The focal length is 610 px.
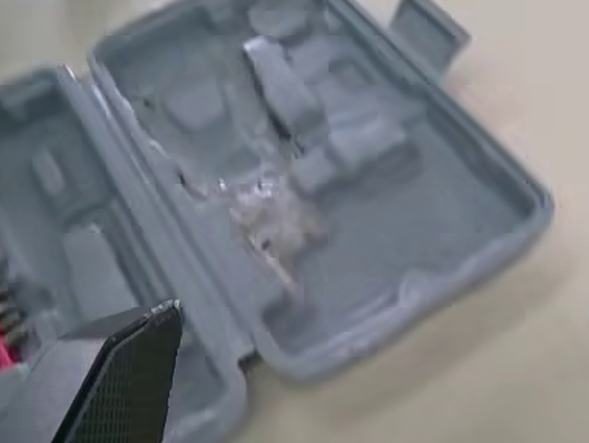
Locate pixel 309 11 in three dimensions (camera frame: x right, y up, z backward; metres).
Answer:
(0.008, 0.104, -0.309)

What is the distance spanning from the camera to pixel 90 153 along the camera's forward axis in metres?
0.277

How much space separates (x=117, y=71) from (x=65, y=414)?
265 mm

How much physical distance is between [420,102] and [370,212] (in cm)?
5.9

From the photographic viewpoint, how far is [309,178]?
0.825 feet

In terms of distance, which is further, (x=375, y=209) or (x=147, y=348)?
(x=375, y=209)

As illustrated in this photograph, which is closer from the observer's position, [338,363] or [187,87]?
[338,363]

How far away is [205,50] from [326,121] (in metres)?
0.085

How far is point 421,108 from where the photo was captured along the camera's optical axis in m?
0.265

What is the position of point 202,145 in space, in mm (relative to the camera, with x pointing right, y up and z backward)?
(-41, 33, -278)

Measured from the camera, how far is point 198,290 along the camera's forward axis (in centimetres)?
22.1

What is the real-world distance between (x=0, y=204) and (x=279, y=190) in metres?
0.123

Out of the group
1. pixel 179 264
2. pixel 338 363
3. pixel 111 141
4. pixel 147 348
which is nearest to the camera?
pixel 147 348

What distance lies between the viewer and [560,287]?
218 mm

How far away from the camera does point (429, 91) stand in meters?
0.261

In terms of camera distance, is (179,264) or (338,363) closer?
(338,363)

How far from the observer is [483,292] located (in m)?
0.221

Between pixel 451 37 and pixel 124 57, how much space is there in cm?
15.7

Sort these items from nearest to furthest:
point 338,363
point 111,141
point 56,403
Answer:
point 56,403 < point 338,363 < point 111,141

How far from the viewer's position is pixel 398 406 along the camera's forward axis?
0.666ft

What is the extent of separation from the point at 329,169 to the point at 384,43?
72mm

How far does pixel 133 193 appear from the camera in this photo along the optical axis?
0.252 meters

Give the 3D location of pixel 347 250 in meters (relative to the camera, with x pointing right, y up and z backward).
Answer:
(0.021, -0.012, -0.233)
